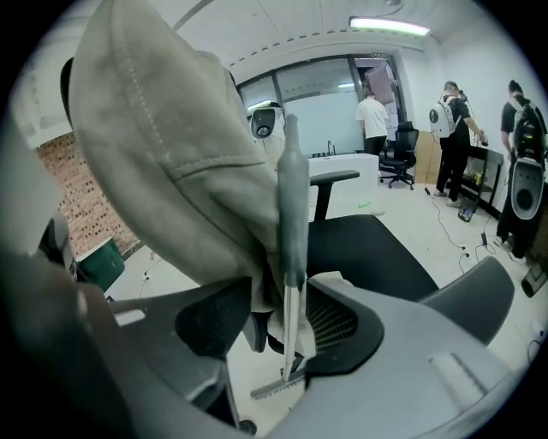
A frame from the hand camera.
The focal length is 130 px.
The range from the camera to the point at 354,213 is 1.4 metres.
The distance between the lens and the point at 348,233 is 0.4 metres.
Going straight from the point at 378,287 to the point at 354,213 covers 1.3 metres.
